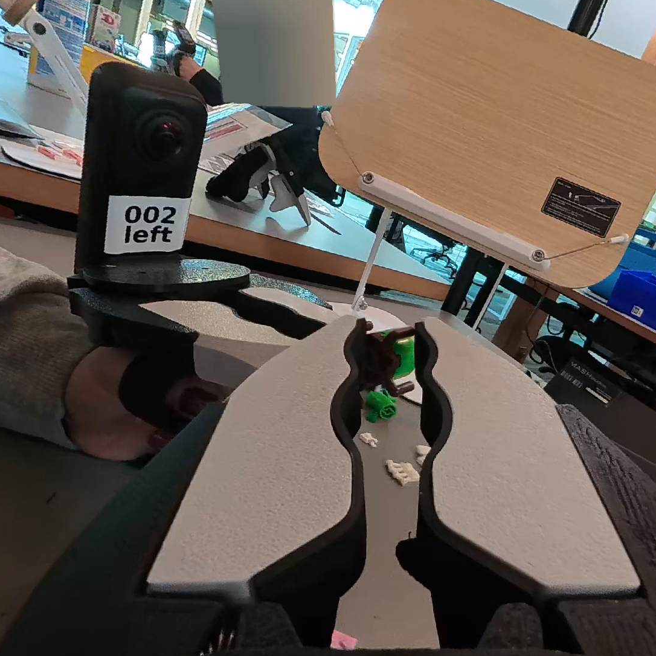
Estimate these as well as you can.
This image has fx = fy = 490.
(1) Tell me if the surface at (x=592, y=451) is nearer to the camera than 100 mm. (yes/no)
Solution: Yes
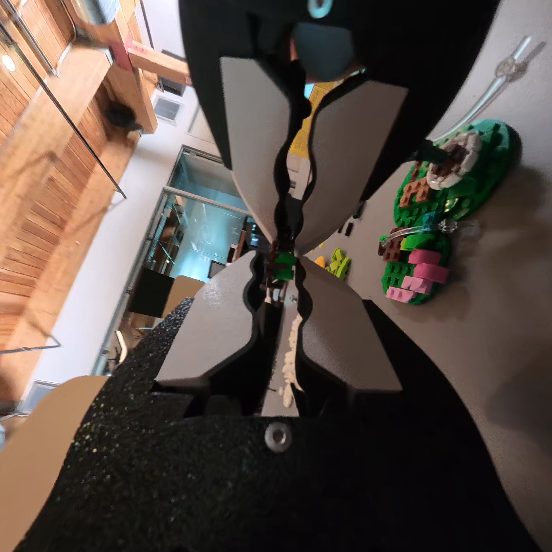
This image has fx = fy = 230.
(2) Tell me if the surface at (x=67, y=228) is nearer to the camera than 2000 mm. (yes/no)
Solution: No
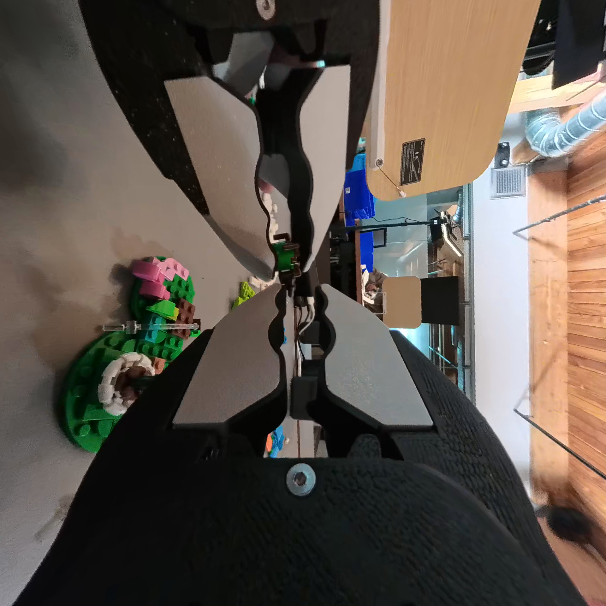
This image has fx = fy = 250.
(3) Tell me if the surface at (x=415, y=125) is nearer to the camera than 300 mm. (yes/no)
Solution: No
